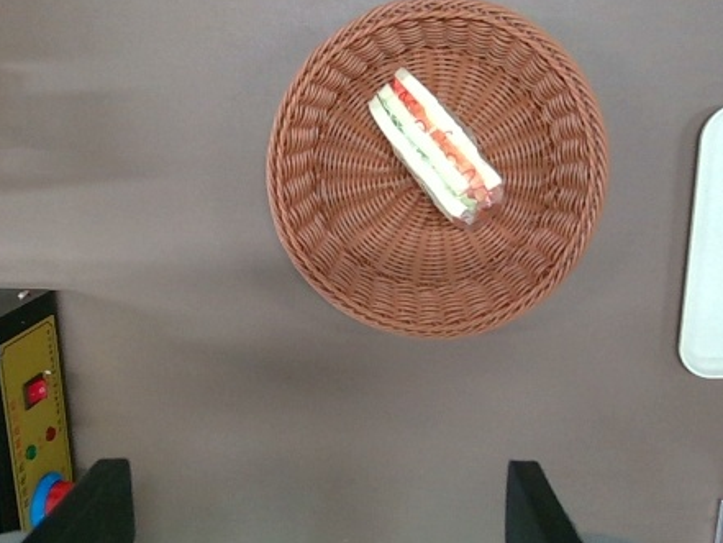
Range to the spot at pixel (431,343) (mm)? ~642 mm.
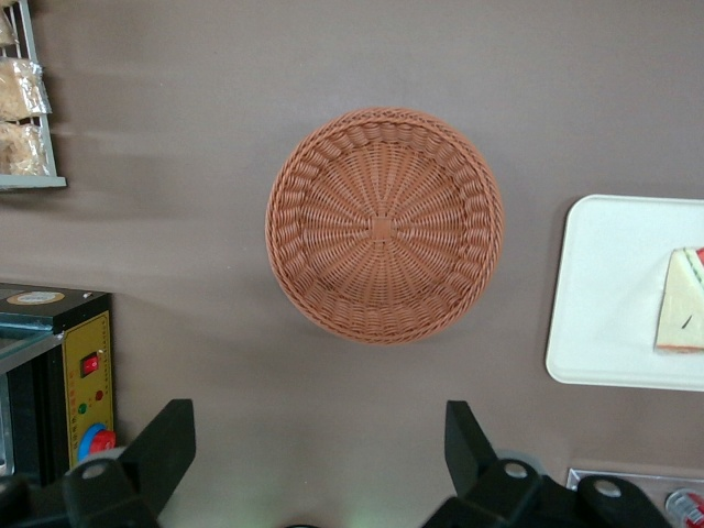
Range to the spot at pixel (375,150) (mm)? ~547 mm.
